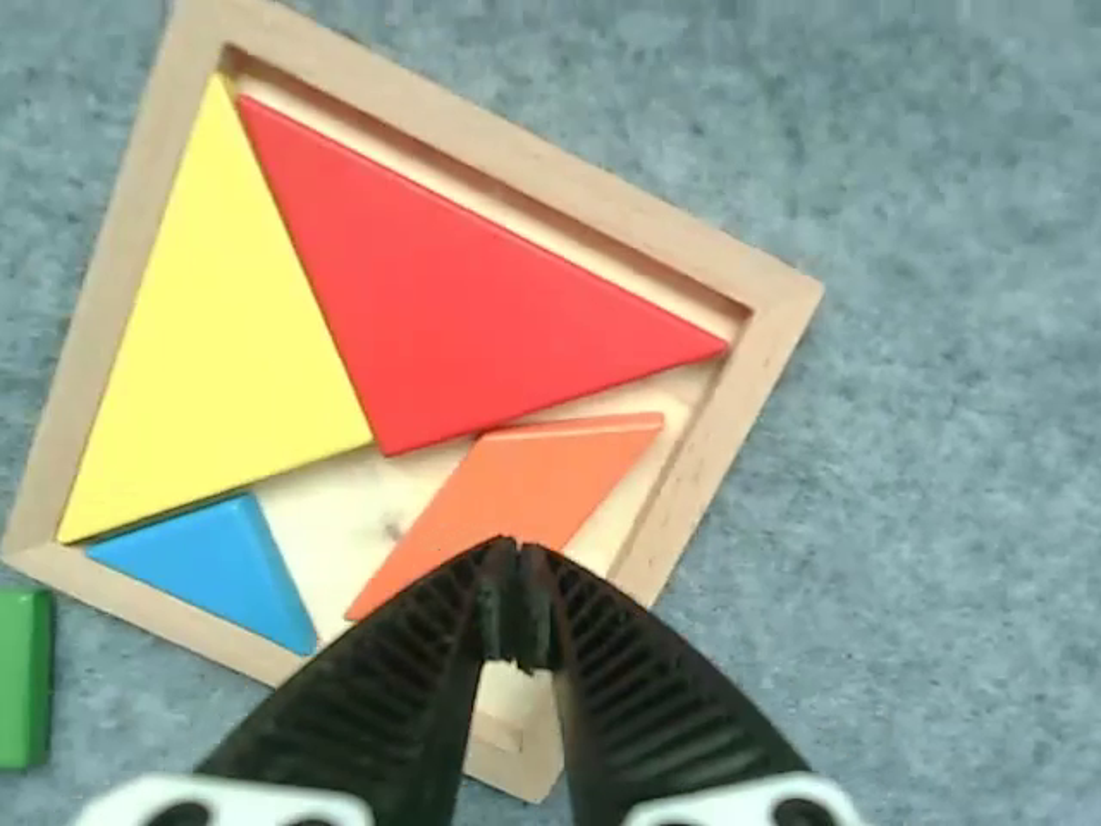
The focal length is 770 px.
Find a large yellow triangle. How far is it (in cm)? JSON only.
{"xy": [215, 379], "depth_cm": 14.3}
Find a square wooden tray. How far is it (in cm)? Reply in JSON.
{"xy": [783, 336], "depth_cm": 13.9}
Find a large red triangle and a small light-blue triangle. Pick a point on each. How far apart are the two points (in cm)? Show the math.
Large red triangle: pixel (448, 310), depth ≈ 13.8 cm
Small light-blue triangle: pixel (215, 558), depth ≈ 15.1 cm
Difference in the image plane ≈ 6.6 cm
Depth difference = 15.1 - 13.8 = 1.3 cm
Total distance = √(difference in the image plane² + depth difference²) = √(6.6² + 1.3²) = 6.7 cm
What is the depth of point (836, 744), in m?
0.16
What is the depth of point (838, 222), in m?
0.14
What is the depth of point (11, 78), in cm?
14.1
